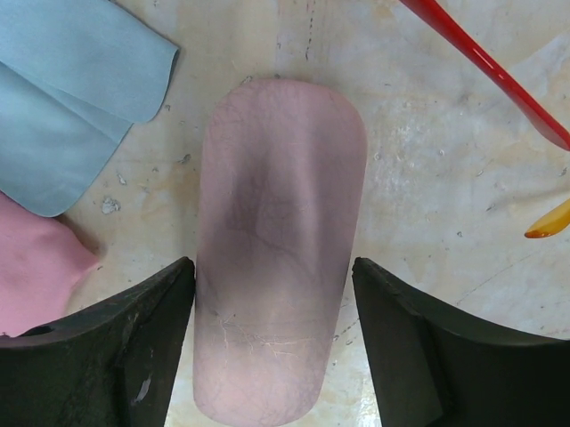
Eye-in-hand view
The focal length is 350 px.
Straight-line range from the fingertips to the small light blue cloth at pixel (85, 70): 11.2cm.
